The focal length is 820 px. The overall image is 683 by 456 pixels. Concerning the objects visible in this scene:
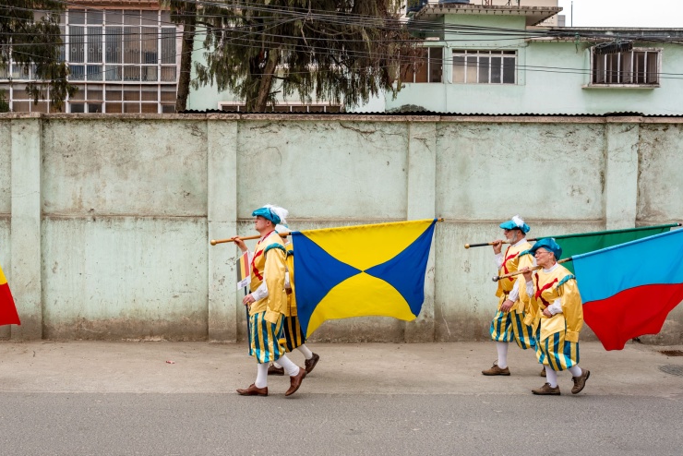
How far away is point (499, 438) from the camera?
6197 mm

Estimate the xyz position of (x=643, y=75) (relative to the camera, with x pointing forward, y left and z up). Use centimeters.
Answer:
(2729, -961, 490)

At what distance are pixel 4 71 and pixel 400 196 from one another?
37.9ft

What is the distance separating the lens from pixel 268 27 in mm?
16322

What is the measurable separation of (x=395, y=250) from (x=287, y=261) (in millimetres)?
1196

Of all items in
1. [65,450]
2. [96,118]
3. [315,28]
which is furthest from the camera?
[315,28]

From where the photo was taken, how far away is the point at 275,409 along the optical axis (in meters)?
6.95

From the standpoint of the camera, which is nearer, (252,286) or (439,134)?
(252,286)

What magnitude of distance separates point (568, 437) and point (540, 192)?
15.8 feet

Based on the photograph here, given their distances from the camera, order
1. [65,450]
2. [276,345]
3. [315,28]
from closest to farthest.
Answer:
[65,450] < [276,345] < [315,28]

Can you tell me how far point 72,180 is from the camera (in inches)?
391

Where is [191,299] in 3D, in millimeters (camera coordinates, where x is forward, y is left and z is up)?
(10072, 1860, -887)

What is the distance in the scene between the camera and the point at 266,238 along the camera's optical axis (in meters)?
7.61

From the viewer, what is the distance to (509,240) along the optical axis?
28.5 ft

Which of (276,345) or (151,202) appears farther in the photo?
(151,202)

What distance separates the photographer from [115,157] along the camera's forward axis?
32.7 ft

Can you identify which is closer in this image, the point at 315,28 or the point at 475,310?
the point at 475,310

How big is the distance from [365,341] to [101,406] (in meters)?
4.20

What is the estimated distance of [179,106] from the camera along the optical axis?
1769 cm

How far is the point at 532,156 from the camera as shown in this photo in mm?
10577

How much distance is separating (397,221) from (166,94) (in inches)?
577

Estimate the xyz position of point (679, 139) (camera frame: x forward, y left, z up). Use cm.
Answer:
(1073, -421, 111)

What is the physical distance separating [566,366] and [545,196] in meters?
3.43
